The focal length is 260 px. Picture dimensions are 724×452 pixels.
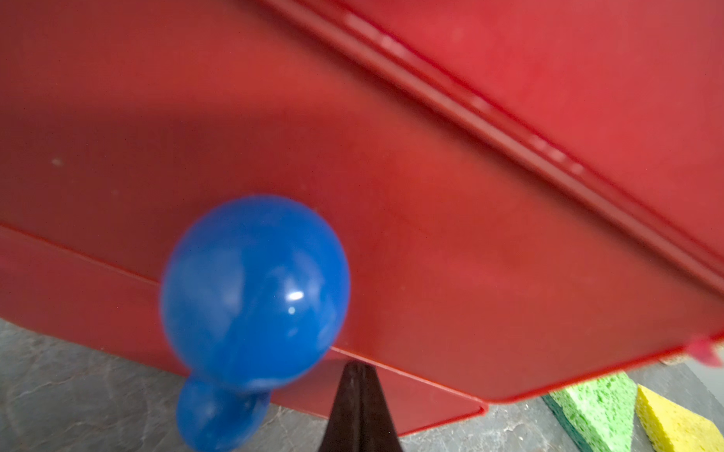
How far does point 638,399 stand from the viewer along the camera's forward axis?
0.886ft

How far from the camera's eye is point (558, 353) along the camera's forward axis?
72 mm

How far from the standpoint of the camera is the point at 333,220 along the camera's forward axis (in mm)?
53

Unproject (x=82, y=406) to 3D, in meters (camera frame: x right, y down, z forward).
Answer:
(-0.113, 0.068, 0.104)

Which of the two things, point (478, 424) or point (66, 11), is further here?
point (478, 424)

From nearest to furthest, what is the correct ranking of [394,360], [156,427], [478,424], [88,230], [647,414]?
[88,230]
[394,360]
[156,427]
[478,424]
[647,414]

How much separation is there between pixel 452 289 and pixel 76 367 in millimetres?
156

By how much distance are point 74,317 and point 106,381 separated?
3.6 cm

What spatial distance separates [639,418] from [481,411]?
0.995 ft

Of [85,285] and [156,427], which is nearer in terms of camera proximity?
[85,285]

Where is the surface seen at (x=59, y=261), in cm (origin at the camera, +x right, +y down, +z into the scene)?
(-8.5, 0.9, 7.2)

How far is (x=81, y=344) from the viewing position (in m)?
0.11

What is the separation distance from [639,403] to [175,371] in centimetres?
41.1

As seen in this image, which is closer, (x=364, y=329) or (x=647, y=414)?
(x=364, y=329)

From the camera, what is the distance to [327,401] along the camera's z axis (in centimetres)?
11.8

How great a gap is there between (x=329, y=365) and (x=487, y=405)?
0.06 metres

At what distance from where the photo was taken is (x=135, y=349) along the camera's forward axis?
0.353 ft

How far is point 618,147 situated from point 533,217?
0.01 metres

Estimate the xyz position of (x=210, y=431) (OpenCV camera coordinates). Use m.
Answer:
(-0.050, 0.063, 0.085)

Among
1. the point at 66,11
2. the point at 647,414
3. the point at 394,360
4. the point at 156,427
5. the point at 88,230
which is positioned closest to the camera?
the point at 66,11

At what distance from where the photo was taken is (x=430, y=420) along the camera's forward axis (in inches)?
4.53

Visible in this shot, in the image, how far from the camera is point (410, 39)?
1.43 inches

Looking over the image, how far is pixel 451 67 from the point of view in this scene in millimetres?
37
